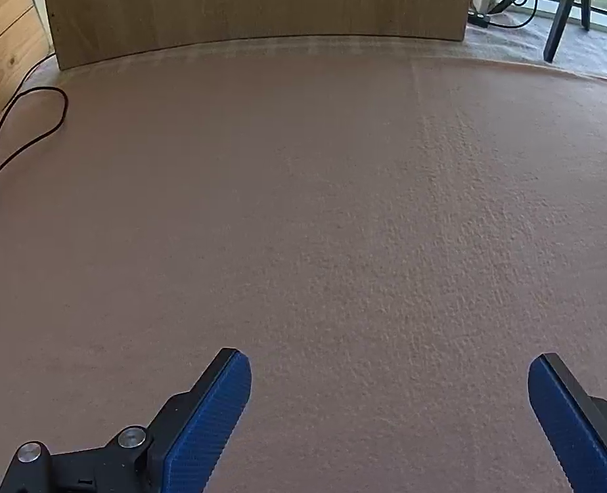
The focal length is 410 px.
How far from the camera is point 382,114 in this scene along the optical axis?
13.62 inches

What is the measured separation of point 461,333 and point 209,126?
276 millimetres

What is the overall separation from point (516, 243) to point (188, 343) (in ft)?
0.768

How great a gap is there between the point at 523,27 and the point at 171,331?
0.572 metres

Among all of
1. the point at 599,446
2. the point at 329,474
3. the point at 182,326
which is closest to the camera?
the point at 599,446

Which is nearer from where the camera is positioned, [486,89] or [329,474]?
[329,474]

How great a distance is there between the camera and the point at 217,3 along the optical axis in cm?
41.4

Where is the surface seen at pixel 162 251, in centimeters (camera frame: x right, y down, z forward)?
(-10.4, 0.3, 28.3)

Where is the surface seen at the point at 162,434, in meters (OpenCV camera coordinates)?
(-0.032, 0.040, 0.077)

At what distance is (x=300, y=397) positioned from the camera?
0.720 feet

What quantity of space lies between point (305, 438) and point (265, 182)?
0.189 metres

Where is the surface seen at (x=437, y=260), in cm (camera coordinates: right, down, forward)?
(8.9, 0.9, 26.0)

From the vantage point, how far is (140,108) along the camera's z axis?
387 mm

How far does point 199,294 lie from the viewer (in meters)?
0.261

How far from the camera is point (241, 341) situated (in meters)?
0.241

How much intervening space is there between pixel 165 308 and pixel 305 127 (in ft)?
0.626

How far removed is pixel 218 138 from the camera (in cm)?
34.4

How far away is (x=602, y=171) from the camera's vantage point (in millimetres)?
292

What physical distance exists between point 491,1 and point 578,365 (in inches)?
20.08

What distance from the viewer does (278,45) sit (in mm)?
433

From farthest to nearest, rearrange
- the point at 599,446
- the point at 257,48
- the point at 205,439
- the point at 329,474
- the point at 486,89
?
the point at 257,48 > the point at 486,89 > the point at 329,474 > the point at 205,439 > the point at 599,446

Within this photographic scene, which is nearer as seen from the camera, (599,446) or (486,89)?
(599,446)

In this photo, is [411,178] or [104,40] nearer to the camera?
[411,178]
